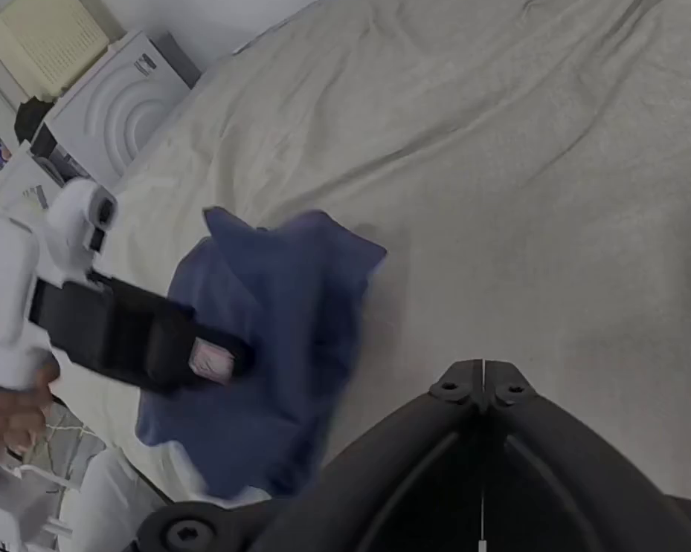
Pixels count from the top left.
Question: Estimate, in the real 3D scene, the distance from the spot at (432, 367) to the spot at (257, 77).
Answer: 78.8 centimetres.

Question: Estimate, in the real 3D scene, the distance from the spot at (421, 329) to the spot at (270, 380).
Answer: 8.8 centimetres.

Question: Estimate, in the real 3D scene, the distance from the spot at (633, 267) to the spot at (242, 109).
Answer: 70.3 centimetres.

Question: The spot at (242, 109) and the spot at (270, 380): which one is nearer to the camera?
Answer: The spot at (270, 380).

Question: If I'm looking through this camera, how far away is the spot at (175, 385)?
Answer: 21.8 centimetres.

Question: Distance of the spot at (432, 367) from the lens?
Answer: 22.3 centimetres.

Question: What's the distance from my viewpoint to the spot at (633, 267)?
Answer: 16.8 centimetres.

